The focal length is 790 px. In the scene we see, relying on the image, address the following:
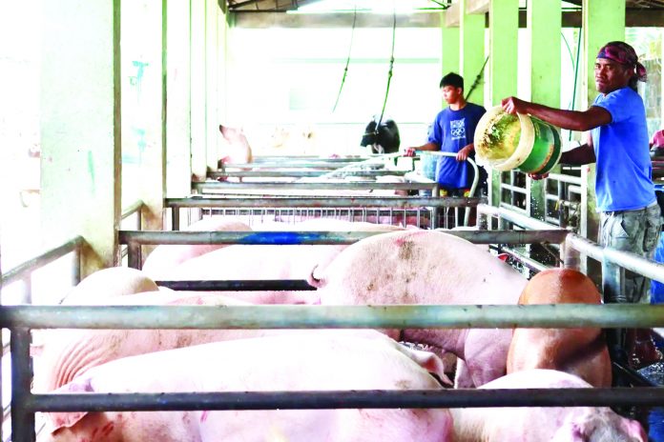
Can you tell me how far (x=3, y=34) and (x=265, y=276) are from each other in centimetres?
909

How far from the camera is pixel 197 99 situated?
8469 millimetres

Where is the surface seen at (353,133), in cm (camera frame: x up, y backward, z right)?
(210, -1906, 52)

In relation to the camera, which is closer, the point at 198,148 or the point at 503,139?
the point at 503,139

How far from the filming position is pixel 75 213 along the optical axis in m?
3.72

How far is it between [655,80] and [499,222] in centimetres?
1433

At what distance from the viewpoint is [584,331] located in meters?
2.44

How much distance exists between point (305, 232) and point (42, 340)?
3.66 ft

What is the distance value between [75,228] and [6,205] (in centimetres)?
643

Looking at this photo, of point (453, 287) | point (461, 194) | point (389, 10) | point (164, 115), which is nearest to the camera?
point (453, 287)

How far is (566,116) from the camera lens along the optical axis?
3543 millimetres

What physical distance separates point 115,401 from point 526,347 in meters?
1.32

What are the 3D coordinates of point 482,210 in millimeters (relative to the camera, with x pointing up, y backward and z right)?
(59, -4680, 889)

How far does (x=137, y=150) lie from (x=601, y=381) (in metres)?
3.95

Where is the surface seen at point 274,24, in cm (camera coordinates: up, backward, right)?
(298, -1198, -87)

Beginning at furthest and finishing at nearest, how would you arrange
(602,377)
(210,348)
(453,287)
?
(453,287) → (602,377) → (210,348)

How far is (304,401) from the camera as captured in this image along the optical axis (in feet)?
5.39

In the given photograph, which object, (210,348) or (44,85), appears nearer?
(210,348)

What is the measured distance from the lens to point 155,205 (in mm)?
5305

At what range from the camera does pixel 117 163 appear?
384 cm

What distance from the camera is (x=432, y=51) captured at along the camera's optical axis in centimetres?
1905

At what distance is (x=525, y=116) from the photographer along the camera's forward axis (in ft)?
10.9

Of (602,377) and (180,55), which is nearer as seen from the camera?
(602,377)
